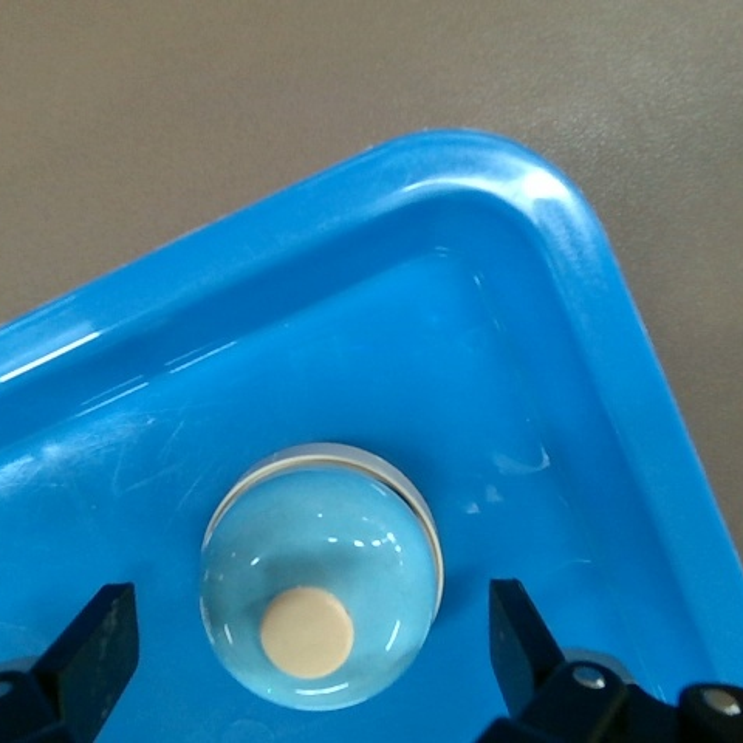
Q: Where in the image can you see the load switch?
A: The camera can't see the load switch from here.
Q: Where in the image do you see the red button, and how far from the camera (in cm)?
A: There isn't a red button in this view.
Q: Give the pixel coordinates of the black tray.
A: There isn't a black tray in this view.
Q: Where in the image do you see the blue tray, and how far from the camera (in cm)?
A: (54, 418), 16.5 cm
